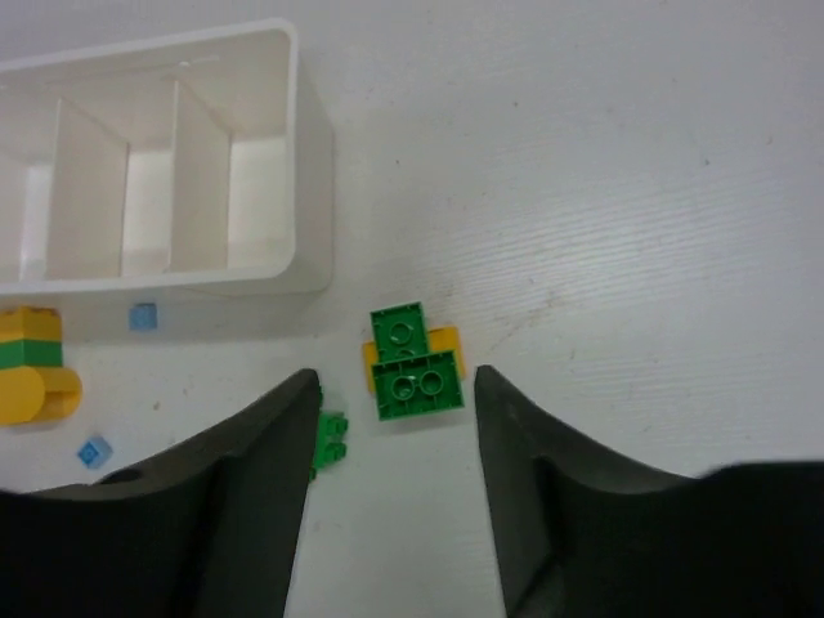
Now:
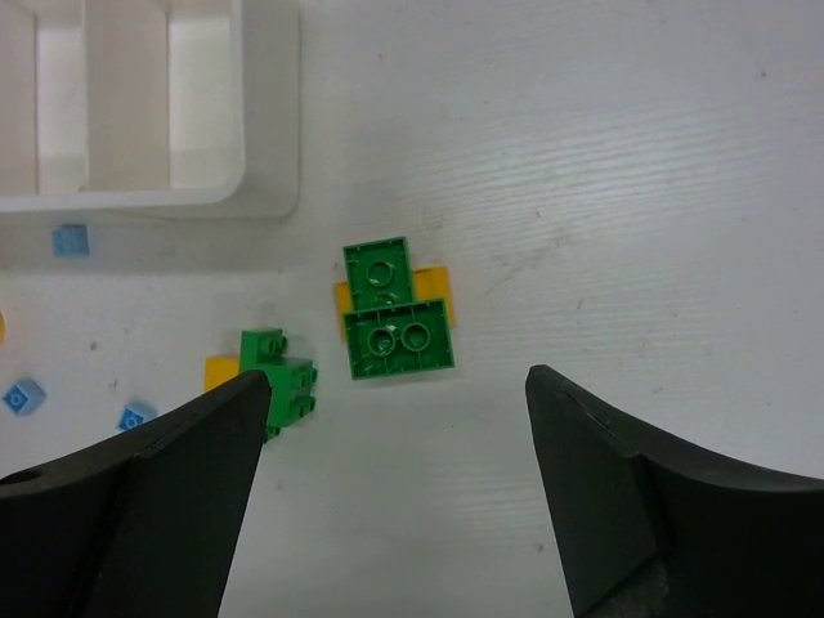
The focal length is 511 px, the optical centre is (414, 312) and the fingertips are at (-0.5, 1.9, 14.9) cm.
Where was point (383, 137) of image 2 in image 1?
[401, 223]
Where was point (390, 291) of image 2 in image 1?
[409, 348]
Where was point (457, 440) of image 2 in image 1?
[471, 480]
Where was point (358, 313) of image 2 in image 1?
[383, 364]
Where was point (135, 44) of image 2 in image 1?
[208, 161]
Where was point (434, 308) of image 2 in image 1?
[446, 358]
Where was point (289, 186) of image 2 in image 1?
[325, 265]
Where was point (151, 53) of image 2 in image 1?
[218, 167]
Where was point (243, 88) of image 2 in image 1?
[296, 190]
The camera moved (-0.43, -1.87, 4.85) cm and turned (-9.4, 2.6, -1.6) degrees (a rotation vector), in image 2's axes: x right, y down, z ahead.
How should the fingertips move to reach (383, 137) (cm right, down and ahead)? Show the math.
In image 1: (401, 223)
Lens distortion: small
Corrected for the turn = (401, 223) rotated by (9.4, -2.6, 1.6) degrees = (380, 132)
Shift in y = 132 - 137 = -5 px, too small to triangulate
Estimated depth ≈ 28.0 cm
Right of the camera = (x - centre x) * depth / focal length = (383 - 414) * 28.0 / 511 = -1.7 cm
Down from the camera = (y - centre y) * depth / focal length = (137 - 312) * 28.0 / 511 = -9.6 cm
Offset = (right, down, depth) - fingertips = (-1.7, -9.6, 28.0) - (-0.5, 1.9, 14.9) = (-1.2, -11.5, 13.1) cm
If I closed now, would that point be between the fingertips? no
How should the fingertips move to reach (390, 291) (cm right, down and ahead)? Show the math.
In image 1: (409, 348)
Lens distortion: small
Corrected for the turn = (409, 348) rotated by (9.4, -2.6, 1.6) degrees = (386, 263)
Shift in y = 263 - 291 = -28 px
Pixels from centre = 263 - 312 = -49 px
Depth = (focal length * move down - pixels from centre * move ahead) / shift = (511 * (-1.87) - (-49) * 4.85) / (-28) = (-955.57 - (-237.65)) / (-28) = -717.92 / (-28) = 25.6 cm
Right of the camera = (x - centre x) * depth / focal length = (390 - 414) * 25.6 / 511 = -1.2 cm
Down from the camera = (y - centre y) * depth / focal length = (291 - 312) * 25.6 / 511 = -1.1 cm
Offset = (right, down, depth) - fingertips = (-1.2, -1.1, 25.6) - (-0.5, 1.9, 14.9) = (-0.7, -3.0, 10.7) cm
If I closed now, would that point be between the fingertips? no
